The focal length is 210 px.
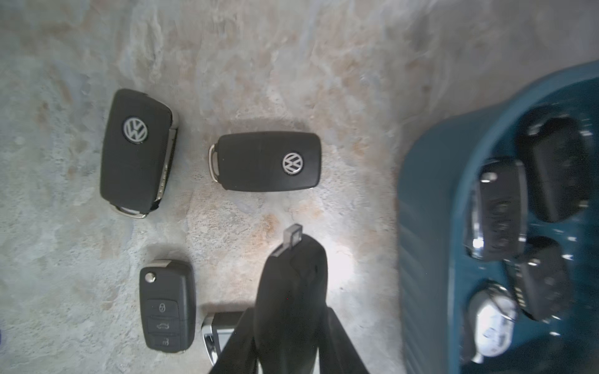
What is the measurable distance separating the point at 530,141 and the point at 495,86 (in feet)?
0.127

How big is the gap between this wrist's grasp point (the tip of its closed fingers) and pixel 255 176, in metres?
0.069

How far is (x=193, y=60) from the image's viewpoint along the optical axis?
4.70 inches

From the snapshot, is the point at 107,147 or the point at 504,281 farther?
the point at 504,281

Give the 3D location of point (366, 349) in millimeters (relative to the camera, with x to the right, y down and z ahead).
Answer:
(63, 121, 175)

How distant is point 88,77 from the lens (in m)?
0.117

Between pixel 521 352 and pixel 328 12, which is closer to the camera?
pixel 328 12

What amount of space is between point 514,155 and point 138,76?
24.2cm

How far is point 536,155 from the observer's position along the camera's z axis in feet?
0.418

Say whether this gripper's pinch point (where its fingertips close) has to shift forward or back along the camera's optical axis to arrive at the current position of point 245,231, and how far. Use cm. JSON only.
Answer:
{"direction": "forward", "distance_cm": 4.9}

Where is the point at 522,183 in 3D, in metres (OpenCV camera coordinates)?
(0.140, -0.007, 0.127)

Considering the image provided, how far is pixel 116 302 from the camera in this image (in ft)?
0.492

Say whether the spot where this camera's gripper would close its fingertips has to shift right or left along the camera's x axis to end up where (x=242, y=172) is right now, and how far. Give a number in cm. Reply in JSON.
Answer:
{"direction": "left", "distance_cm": 2.9}

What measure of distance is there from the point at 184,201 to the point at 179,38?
0.089m

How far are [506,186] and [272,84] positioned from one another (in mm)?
153

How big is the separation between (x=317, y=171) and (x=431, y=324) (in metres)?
0.102

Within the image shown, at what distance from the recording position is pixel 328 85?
12.7 cm

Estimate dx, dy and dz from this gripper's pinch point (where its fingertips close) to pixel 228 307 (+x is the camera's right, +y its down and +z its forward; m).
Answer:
(-0.048, 0.028, 0.062)

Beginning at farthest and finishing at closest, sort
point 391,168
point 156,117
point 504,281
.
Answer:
point 504,281
point 391,168
point 156,117

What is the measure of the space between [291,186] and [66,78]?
0.453 feet

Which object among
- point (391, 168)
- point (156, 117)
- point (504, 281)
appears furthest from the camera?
point (504, 281)

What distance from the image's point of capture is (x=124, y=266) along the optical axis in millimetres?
144

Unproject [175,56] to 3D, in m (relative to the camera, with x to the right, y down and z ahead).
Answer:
(-0.066, -0.073, 0.118)

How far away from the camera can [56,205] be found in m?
0.132

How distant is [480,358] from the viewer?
177 mm

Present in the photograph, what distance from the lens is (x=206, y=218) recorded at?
0.141 m

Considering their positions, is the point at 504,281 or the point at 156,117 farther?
the point at 504,281
